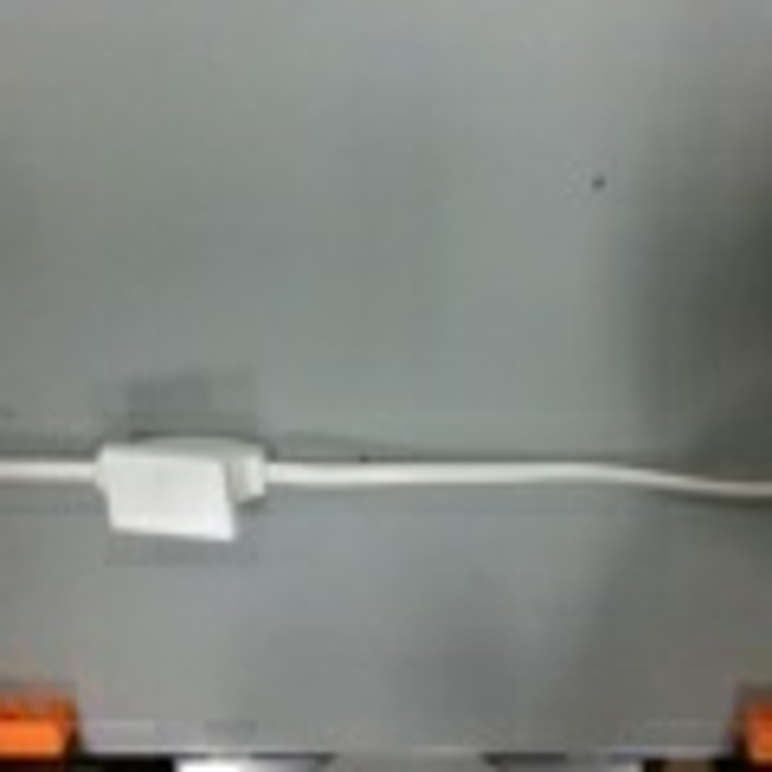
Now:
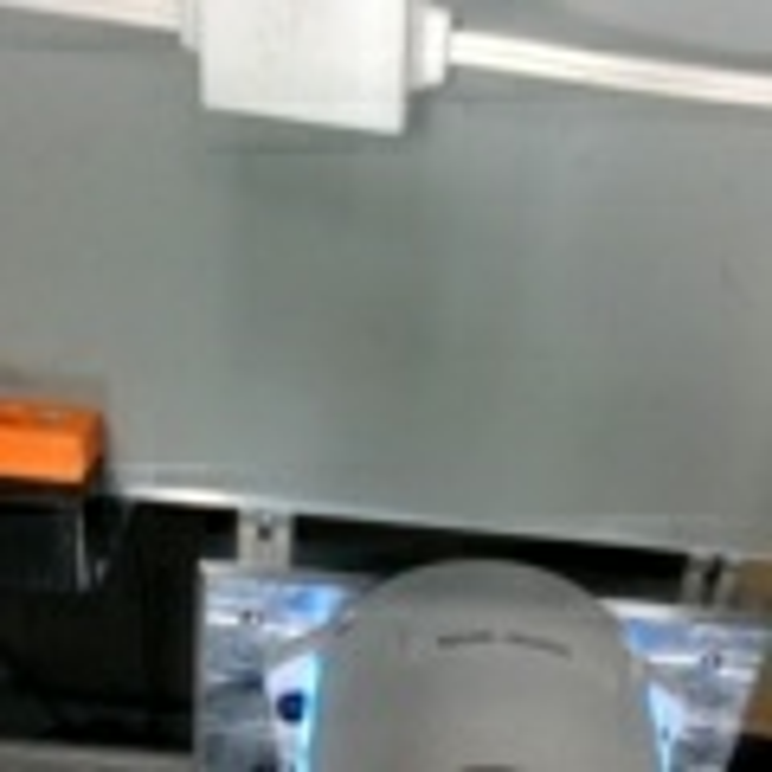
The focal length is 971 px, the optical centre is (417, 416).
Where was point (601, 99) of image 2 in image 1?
[370, 479]
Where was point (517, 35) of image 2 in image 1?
[310, 451]
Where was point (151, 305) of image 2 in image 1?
[98, 628]
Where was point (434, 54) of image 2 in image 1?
[254, 480]
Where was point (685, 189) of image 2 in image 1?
[436, 524]
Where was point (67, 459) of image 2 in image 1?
[49, 738]
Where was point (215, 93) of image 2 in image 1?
[118, 520]
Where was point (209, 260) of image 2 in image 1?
[133, 596]
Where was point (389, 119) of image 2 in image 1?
[225, 528]
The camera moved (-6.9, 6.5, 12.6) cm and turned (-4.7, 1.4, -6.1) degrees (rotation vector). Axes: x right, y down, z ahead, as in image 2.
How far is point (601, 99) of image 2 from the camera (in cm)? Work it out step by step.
Match in image 1: (370, 479)
Lens distortion: small
With the camera's turn undone = (370, 479) rotated by (4.7, -1.4, 6.1) degrees = (344, 393)
Shift in y = 393 − 99 = 294 px
Pixels from centre = 393 − 416 = -23 px
Depth = (focal length × move down − pixels from centre × move ahead) / shift = (971 × 6.5 − (-23) × 12.6) / 294 = (6311.5 − (-289.8)) / 294 = 6601.3 / 294 = 22.5 cm
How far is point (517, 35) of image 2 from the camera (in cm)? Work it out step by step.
Match in image 1: (310, 451)
Lens distortion: small
With the camera's turn undone = (310, 451) rotated by (4.7, -1.4, 6.1) degrees = (287, 359)
Shift in y = 359 − 35 = 324 px
Pixels from centre = 359 − 416 = -57 px
Depth = (focal length × move down − pixels from centre × move ahead) / shift = (971 × 6.5 − (-57) × 12.6) / 324 = (6311.5 − (-718.2)) / 324 = 7029.7 / 324 = 21.7 cm
